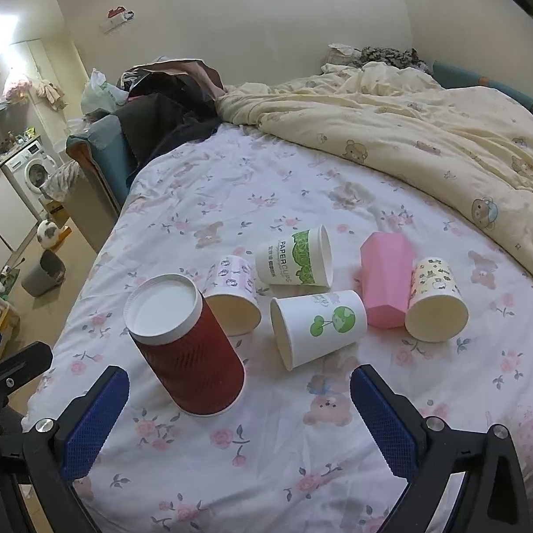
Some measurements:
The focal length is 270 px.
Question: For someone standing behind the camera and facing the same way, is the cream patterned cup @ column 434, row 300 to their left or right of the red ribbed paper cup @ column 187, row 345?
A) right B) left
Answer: A)

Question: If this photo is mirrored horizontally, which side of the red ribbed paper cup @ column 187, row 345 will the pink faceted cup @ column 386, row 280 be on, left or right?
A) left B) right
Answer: A)

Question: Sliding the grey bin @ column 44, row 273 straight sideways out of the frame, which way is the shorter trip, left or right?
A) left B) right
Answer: A)

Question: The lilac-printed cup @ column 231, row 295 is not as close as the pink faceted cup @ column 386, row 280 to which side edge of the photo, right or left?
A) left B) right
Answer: B)

